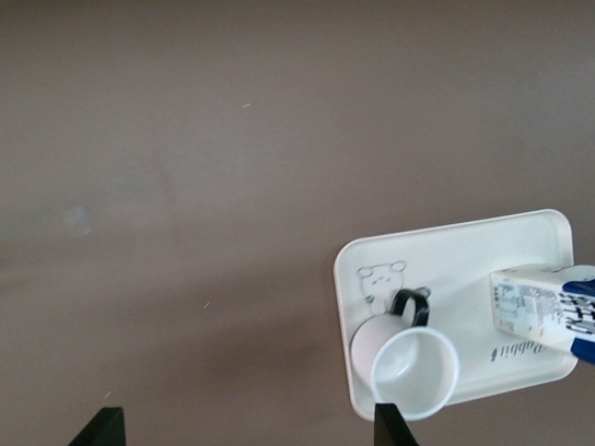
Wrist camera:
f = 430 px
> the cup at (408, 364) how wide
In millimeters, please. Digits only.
93
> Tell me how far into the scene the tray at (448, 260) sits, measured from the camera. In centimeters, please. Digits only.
51.0
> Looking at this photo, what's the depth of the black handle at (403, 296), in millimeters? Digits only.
489
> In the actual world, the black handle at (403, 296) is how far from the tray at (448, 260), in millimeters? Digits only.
77
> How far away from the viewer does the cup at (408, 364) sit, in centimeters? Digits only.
51.5
